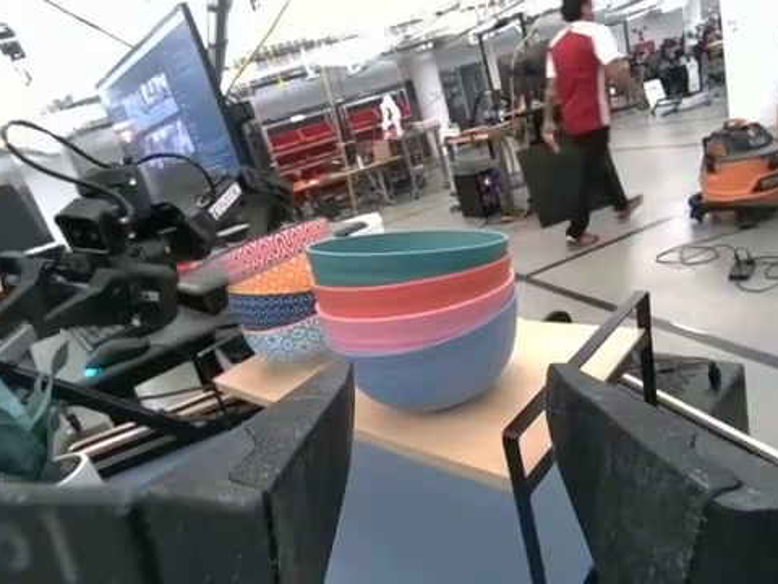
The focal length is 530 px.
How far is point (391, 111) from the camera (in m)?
6.016
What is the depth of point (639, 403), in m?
0.083
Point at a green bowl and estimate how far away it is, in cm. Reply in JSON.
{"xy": [388, 258], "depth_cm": 33.6}
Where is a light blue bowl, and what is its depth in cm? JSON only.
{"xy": [423, 380], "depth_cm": 36.6}
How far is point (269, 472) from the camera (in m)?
0.065
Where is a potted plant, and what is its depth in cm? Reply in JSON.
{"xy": [2, 440], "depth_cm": 58.6}
